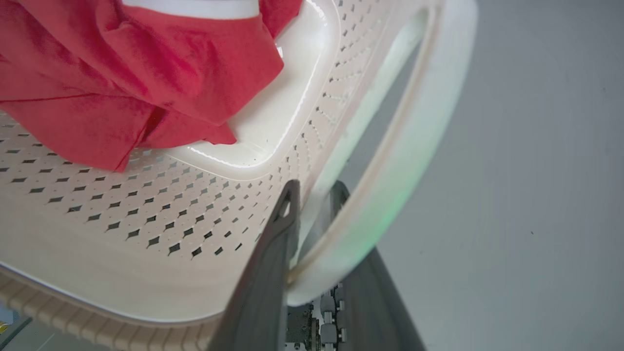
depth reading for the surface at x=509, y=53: 35.2 cm
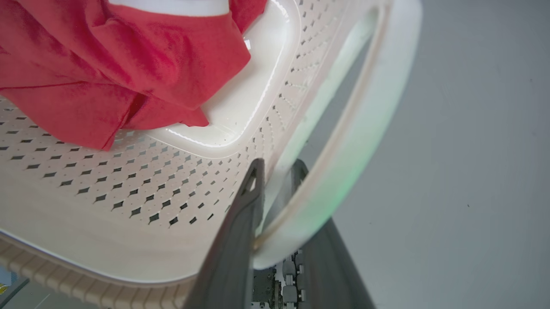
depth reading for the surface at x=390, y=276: 41.7 cm
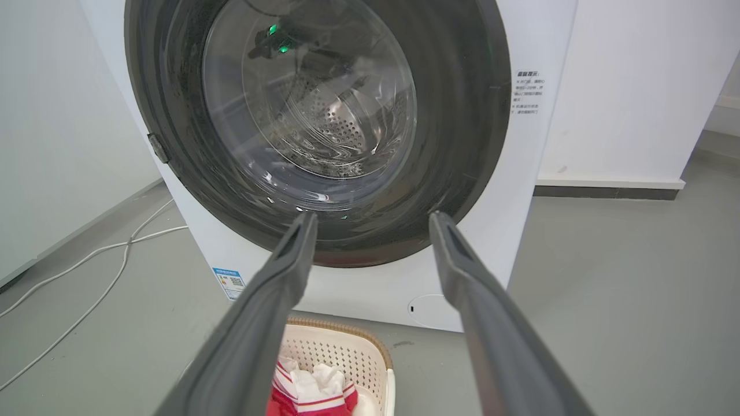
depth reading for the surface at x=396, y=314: 59.2 cm
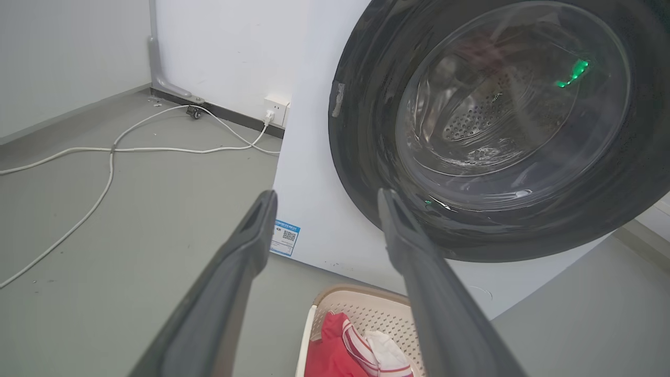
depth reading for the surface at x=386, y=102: 36.5 cm
